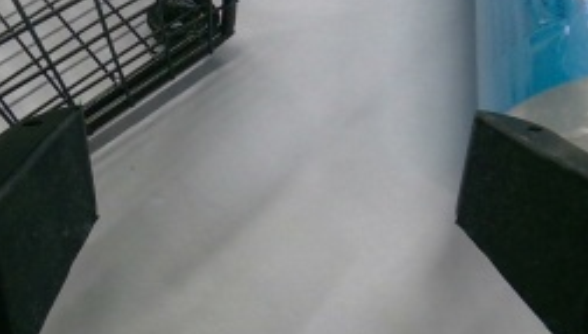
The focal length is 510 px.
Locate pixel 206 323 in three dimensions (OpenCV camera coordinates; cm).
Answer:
(-2.1, 3.7, 11.8)

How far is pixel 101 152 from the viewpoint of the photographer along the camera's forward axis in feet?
0.421

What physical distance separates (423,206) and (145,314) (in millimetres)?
74

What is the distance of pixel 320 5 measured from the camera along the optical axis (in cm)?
14.8

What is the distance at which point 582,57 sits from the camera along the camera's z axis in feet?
0.329

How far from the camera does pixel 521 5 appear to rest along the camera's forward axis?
0.377 ft

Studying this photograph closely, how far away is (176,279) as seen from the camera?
0.121 meters

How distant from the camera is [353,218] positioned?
0.130 meters

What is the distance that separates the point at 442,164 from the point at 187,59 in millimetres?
74

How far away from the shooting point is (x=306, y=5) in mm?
148

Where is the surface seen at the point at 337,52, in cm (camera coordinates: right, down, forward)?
(1.2, -3.3, 14.5)

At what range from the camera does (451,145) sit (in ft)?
0.466

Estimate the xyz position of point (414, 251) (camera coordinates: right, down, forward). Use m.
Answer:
(0.029, 0.021, 0.130)

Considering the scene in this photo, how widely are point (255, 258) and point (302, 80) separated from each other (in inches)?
1.98

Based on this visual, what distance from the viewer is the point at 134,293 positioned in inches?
4.66

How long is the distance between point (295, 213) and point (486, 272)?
0.050 meters
